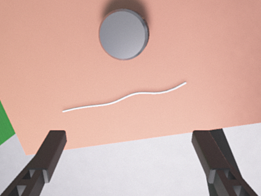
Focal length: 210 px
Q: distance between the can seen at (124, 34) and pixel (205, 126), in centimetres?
Roughly 23.4 cm
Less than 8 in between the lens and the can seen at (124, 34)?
No
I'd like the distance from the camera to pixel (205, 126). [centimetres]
Roughly 41.9 cm
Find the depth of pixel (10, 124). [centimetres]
Roughly 72.9 cm
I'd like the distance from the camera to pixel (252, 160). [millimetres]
Roughly 1139 mm
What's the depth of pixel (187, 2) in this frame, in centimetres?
Roughly 34.2 cm
